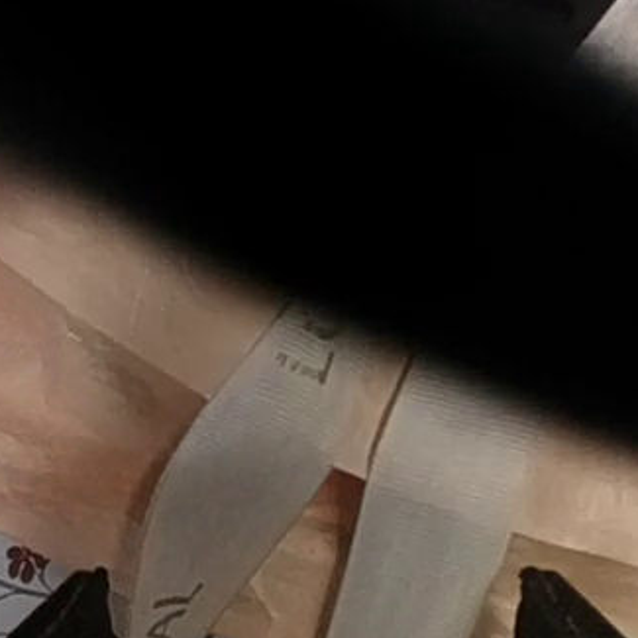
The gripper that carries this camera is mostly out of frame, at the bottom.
### Operator question: how far should I jog the arm left/right and up/down to center on the peach-tan paper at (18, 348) (millimetres)? Reply in plain English.
The alignment correction needed for the peach-tan paper in the end effector's frame is 74 millimetres to the left and 3 millimetres up.

### How far in front of the tool tip does the peach-tan paper sit along the gripper's axis, ignoring sideways offset (millimetres)? Reply in plain English.
The remaining forward travel before the fingers are even with the peach-tan paper is 69 millimetres.

